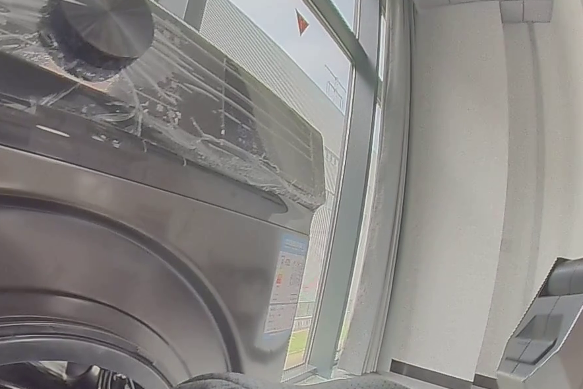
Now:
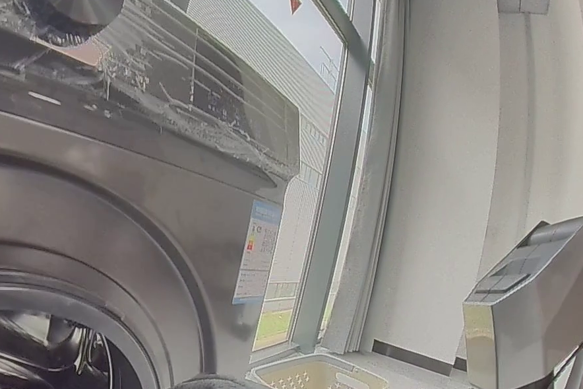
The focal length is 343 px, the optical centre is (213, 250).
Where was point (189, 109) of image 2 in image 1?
[221, 144]
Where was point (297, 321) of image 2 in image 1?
[313, 342]
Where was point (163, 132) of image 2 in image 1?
[195, 168]
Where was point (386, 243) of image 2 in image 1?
[400, 261]
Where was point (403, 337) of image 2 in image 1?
[420, 356]
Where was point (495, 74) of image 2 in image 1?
[502, 86]
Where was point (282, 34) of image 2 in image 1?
[289, 56]
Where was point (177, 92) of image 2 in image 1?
[208, 126]
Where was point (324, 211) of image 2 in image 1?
[338, 231]
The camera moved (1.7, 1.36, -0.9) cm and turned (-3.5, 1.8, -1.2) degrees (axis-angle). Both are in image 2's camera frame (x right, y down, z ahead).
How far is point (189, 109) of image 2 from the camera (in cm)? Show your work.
Match in image 1: (221, 144)
Lens distortion: too large to triangulate
Depth by eye ≈ 24.0 cm
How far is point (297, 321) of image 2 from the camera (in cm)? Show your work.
Match in image 1: (313, 342)
Lens distortion: small
Without the rotation = (313, 342) rotated by (3.5, -1.8, 1.2) degrees = (298, 321)
Parallax in x = 298 − 297 = 1 px, too small to triangulate
Depth by eye ≈ 217.4 cm
